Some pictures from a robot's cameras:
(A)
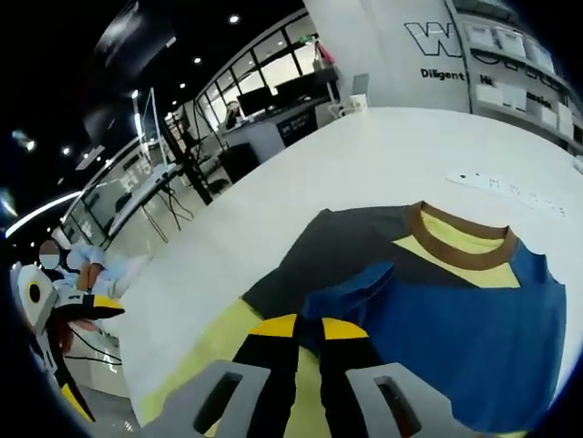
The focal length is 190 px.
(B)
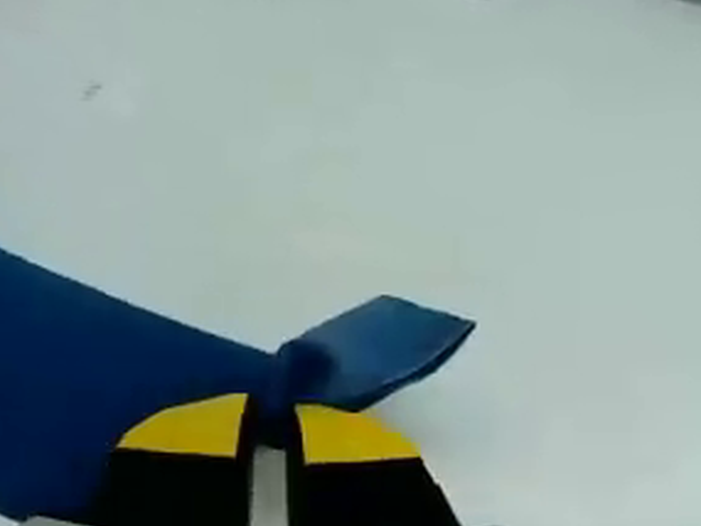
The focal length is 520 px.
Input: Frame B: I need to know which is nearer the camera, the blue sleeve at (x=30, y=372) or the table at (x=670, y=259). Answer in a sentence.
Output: When the blue sleeve at (x=30, y=372) and the table at (x=670, y=259) are compared by distance to the camera, the closer is the blue sleeve.
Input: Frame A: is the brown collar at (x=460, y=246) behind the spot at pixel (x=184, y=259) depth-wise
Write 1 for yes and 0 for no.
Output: 0
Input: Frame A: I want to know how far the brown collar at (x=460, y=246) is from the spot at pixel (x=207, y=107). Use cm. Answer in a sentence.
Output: The vector from the brown collar at (x=460, y=246) to the spot at pixel (x=207, y=107) has a length of 660.2cm.
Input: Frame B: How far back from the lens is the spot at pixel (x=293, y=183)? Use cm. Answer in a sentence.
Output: The camera sees the spot at pixel (x=293, y=183) at a depth of 31.3cm.
